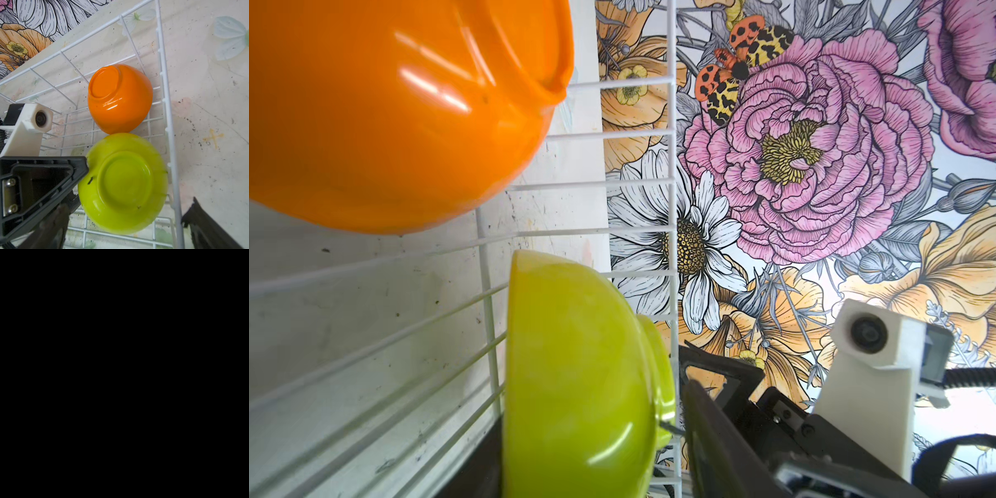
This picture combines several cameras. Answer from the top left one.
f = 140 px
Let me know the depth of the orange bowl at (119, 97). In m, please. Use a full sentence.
The orange bowl at (119, 97) has a depth from the camera of 0.202 meters.
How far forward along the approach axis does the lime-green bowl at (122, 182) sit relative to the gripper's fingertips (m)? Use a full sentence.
The axial distance from the jaws to the lime-green bowl at (122, 182) is 0.037 meters.
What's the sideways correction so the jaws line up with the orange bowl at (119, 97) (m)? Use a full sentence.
The arm's lateral step to align the jaws with the orange bowl at (119, 97) is 0.009 meters left.
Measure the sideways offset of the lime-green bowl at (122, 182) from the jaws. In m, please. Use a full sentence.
With respect to the gripper tips, the lateral displacement of the lime-green bowl at (122, 182) is 0.004 meters left.
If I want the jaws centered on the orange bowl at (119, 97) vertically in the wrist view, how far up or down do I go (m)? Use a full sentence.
Aligning the fingers with the orange bowl at (119, 97), as seen in the wrist camera, takes a vertical move of 0.034 meters up.
